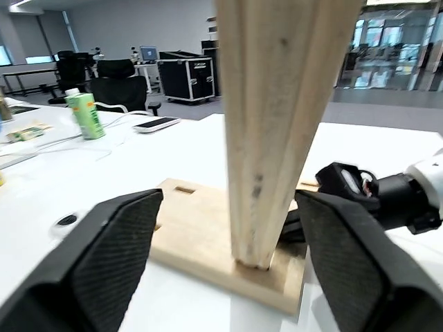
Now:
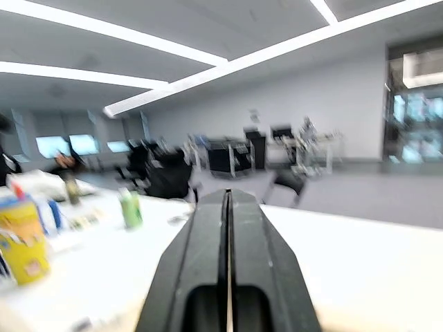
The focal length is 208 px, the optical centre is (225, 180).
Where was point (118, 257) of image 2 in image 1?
[87, 163]
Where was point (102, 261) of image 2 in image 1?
[69, 168]
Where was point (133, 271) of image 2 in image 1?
[113, 173]
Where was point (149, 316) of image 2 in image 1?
on the gripper
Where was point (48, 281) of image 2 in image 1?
[5, 189]
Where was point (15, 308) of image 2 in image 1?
out of view
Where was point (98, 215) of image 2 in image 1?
[43, 127]
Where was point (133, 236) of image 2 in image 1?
[99, 146]
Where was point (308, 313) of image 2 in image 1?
on the gripper
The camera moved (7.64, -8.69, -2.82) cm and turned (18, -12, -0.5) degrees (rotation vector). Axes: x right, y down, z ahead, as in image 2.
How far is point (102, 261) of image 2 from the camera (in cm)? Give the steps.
In image 1: (69, 168)
Lens distortion: small
Without the rotation = (69, 168) rotated by (-18, 12, 0.5) degrees = (125, 231)
Parallax in y = 231 - 261 = -30 px
Pixels from centre = 231 - 180 = 51 px
Depth = (focal length · move down - pixels from centre · move ahead) / parallax = (208 · (-8.69) - 51 · (-2.82)) / (-30) = (-1807.52 - (-143.82)) / (-30) = -1663.7 / (-30) = 55.5 cm
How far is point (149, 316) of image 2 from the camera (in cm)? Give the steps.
In image 1: it moves with the camera, so can't triangulate
Estimated depth ≈ 4.8 cm
